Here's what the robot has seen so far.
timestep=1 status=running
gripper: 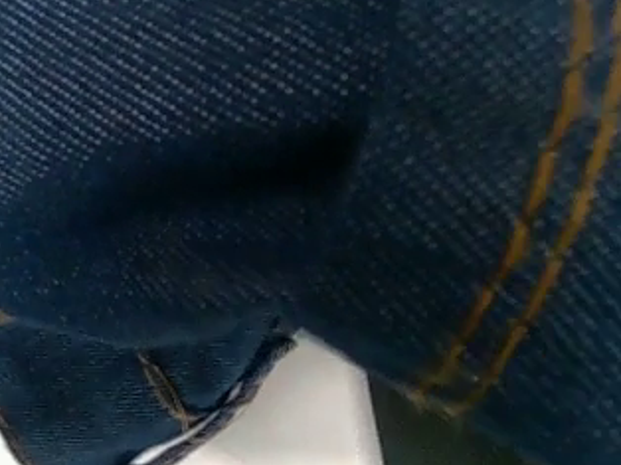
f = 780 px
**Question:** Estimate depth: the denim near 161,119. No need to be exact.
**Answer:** 70 millimetres.

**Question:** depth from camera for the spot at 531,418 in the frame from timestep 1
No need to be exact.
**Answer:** The depth is 67 millimetres.

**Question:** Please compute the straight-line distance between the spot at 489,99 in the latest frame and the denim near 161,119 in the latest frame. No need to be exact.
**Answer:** It comes to 28 millimetres.

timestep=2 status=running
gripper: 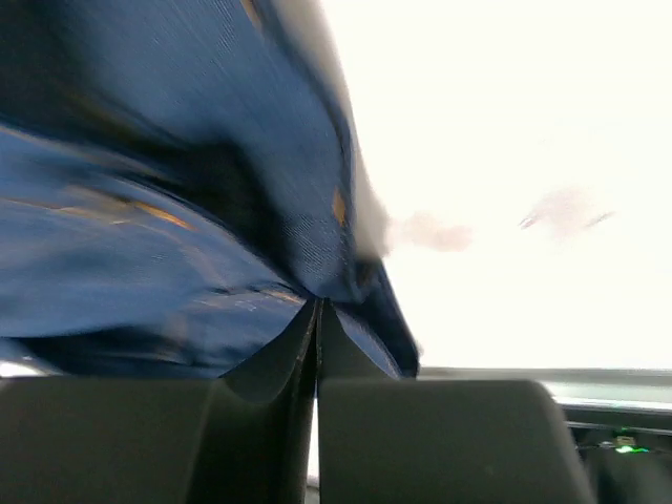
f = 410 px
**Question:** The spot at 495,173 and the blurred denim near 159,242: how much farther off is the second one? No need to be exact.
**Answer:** Looks like 48 millimetres.

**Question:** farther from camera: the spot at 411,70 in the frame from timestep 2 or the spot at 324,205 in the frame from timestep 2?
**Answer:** Looks like the spot at 324,205 in the frame from timestep 2.

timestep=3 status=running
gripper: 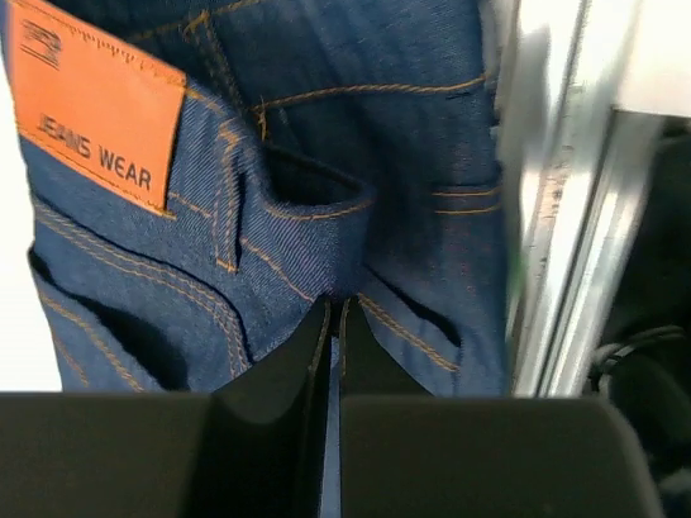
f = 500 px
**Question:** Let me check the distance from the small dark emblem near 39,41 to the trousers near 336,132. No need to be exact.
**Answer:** Around 107 millimetres.

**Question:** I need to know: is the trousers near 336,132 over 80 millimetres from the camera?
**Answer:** yes

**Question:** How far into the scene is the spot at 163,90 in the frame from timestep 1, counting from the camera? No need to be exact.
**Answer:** Roughly 70 millimetres from the viewpoint.

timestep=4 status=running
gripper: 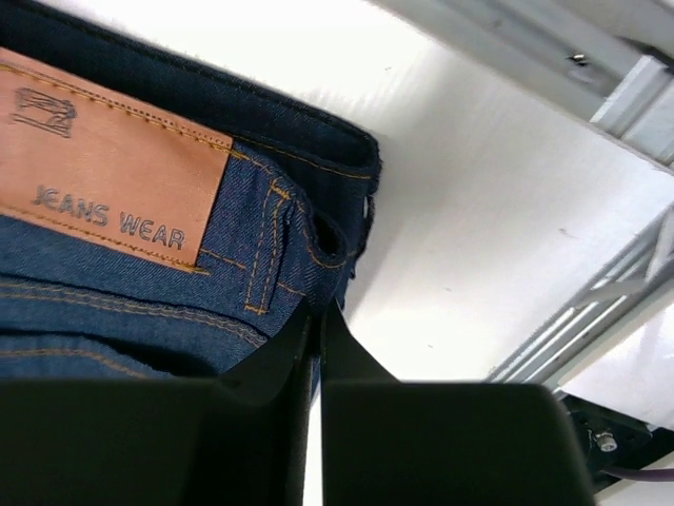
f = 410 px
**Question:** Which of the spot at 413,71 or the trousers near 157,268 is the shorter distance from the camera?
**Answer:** The spot at 413,71.

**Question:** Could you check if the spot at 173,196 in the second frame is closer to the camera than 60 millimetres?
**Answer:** no

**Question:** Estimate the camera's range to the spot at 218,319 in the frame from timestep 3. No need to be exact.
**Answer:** Close to 192 millimetres.

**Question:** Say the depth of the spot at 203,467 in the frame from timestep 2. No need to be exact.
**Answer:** Looks like 33 millimetres.

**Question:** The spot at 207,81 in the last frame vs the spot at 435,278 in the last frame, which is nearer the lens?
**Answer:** The spot at 207,81 in the last frame is nearer.

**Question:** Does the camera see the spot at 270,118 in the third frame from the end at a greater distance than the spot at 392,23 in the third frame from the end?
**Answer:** yes

